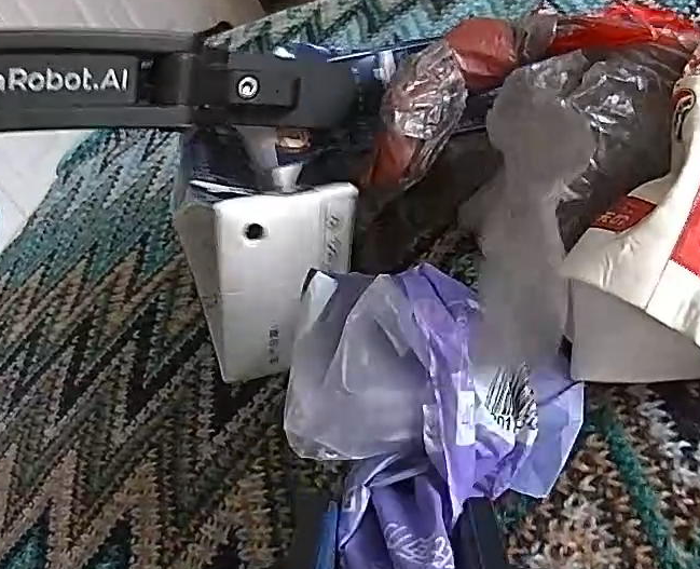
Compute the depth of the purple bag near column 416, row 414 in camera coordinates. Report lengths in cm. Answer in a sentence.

In this image, the depth of the purple bag near column 416, row 414 is roughly 11.3 centimeters.

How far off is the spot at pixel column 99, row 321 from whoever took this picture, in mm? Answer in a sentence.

The range from the camera to the spot at pixel column 99, row 321 is 271 millimeters.

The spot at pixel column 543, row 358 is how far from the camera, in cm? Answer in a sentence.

The spot at pixel column 543, row 358 appears at a camera distance of 12.6 centimeters.

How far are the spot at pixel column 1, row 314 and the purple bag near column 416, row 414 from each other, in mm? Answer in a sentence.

The distance from the spot at pixel column 1, row 314 to the purple bag near column 416, row 414 is 302 millimeters.

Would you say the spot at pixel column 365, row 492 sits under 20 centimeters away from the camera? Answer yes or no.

Yes.

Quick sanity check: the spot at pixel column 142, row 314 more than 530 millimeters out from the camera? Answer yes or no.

No.

